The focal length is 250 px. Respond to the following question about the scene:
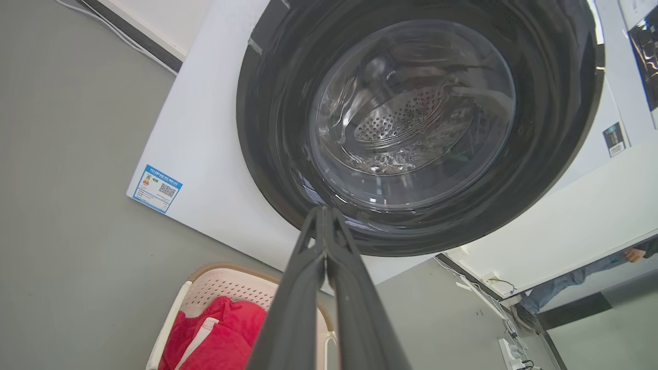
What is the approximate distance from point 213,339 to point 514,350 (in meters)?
1.670

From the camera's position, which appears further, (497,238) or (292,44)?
(497,238)

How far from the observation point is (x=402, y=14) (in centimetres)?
28.1

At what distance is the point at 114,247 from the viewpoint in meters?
0.444

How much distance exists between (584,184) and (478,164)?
96.2 cm

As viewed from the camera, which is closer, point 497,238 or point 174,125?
point 174,125

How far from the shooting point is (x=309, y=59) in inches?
12.19

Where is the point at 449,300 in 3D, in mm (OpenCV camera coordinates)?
(592, 591, 1193)

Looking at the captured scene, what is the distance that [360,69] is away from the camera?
0.340 meters

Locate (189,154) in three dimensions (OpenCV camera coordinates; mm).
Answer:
(-232, -40, 419)

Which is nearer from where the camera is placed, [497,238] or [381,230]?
[381,230]

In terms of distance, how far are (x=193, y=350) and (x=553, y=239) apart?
1.532 meters

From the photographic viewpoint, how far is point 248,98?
326 millimetres

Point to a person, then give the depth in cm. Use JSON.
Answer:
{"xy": [576, 280], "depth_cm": 145.8}

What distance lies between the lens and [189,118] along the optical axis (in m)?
0.379

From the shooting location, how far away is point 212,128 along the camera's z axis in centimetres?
38.6

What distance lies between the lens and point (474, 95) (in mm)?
354

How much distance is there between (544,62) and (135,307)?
0.695 m
